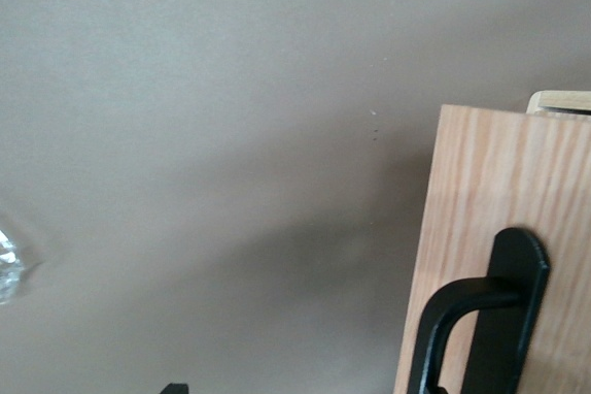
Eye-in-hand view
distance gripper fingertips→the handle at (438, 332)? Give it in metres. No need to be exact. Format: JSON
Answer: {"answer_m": 0.06}
